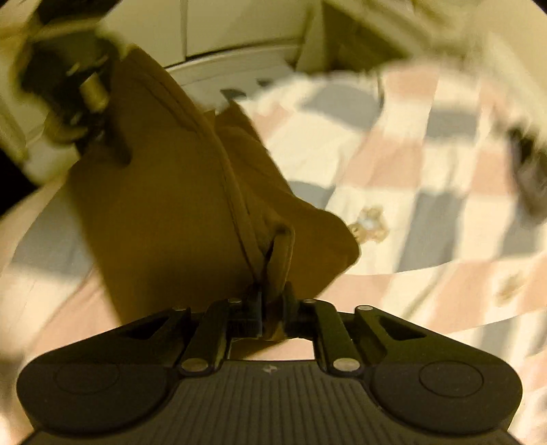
* **viewer distance to the bed seen at (393, 144) (centimetres):** 38
* **the point at (211, 71) z-depth (centimetres):** 114
* **the point at (309, 15) distance from viewpoint (centimetres):** 106
* **the point at (181, 69) observed depth (centimetres):** 103
